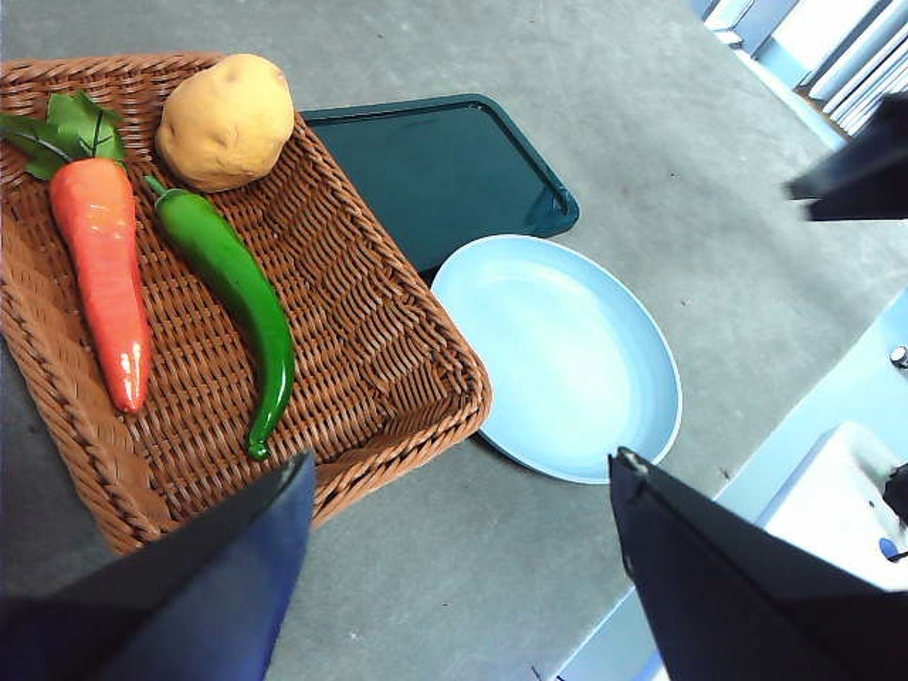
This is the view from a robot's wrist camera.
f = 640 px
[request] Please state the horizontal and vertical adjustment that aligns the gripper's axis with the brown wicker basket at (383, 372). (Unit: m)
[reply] left by 0.05 m and down by 0.08 m
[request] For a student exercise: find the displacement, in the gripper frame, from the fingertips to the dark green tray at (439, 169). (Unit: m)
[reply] left by 0.02 m, up by 0.02 m and forward by 0.43 m
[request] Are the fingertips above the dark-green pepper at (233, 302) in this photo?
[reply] no
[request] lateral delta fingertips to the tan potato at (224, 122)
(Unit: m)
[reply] left by 0.13 m
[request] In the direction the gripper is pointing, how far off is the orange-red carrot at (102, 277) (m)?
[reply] 0.20 m
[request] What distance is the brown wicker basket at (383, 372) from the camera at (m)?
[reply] 0.38 m
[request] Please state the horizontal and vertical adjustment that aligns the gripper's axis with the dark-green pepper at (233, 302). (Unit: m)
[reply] left by 0.13 m and down by 0.03 m
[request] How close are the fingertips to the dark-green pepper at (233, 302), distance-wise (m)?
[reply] 0.26 m
